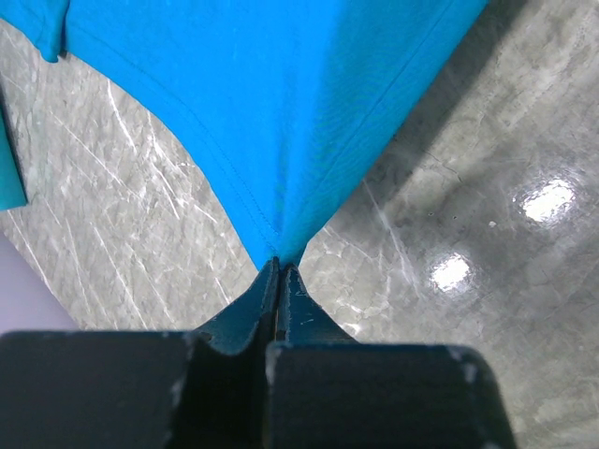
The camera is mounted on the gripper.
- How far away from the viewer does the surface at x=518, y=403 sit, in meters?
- Roughly 0.180 m from the viewpoint.
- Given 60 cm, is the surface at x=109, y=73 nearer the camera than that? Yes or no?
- yes
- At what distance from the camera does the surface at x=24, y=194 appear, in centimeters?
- Estimated at 34.5 cm.
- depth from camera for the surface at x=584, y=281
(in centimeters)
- Close to 15.1 cm.
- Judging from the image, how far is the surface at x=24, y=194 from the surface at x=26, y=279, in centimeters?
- About 13.0 cm.
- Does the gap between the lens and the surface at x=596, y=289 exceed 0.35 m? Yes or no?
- no
